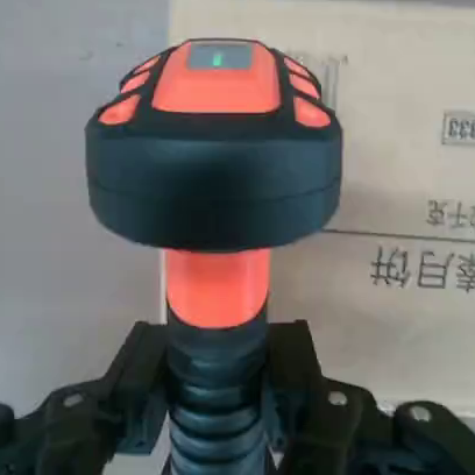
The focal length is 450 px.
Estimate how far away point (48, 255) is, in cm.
47.5
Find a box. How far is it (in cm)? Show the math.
Location: (410, 208)
Endpoints: (385, 397), (405, 6)
Apparent span = sqrt((405 - 385)^2 + (397 - 6)^2) = 392 px
Real span ≈ 18.7 cm
Distance = focal length * real span / apparent span = 450 * 18.7 / 392 = 21.5 cm
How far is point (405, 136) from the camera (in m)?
0.204
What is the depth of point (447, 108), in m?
0.201
